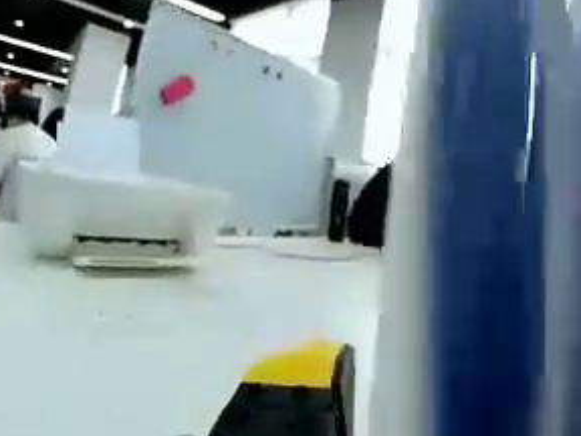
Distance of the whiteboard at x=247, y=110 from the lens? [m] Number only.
1.36
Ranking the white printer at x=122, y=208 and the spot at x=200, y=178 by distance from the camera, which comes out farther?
spot at x=200, y=178
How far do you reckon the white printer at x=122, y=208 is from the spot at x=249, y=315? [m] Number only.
0.34
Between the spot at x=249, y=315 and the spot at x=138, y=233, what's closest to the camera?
spot at x=249, y=315
